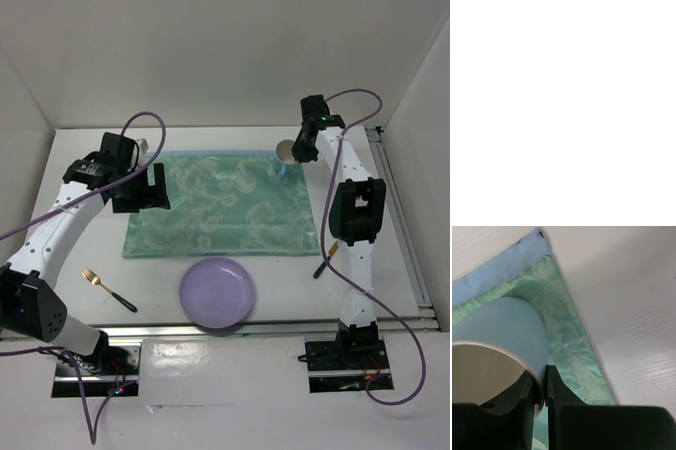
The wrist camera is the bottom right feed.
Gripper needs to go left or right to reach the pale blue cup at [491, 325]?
Left
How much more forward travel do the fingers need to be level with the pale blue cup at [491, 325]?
Around 0.9 centimetres
